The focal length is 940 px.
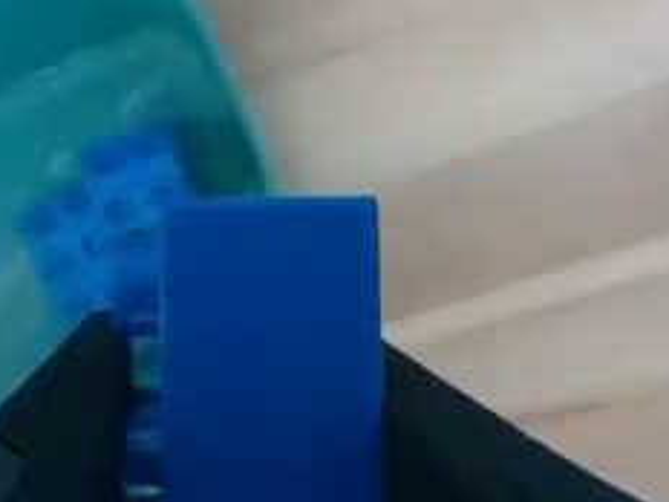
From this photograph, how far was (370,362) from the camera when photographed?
0.091 meters

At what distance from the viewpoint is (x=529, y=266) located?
0.332 m

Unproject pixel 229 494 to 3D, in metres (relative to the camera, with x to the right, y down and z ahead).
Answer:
(-0.010, 0.023, 0.088)

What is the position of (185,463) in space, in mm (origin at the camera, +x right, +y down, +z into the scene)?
(-14, 20, 88)

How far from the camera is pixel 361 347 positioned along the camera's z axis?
9.1 centimetres

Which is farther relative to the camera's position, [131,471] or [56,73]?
[56,73]

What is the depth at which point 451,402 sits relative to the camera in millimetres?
87

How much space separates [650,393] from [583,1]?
12.9 cm

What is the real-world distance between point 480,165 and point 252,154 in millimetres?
76

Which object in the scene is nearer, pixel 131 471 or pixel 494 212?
pixel 131 471

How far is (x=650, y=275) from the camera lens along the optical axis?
1.080ft

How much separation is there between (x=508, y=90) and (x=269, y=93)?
0.080m

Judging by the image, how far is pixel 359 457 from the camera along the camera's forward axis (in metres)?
0.086

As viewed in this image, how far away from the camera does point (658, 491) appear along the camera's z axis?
33.6cm

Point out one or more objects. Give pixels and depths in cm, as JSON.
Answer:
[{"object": "blue block", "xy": [269, 393], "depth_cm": 8.9}]

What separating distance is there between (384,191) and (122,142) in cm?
9.2

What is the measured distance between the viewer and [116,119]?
33.3cm
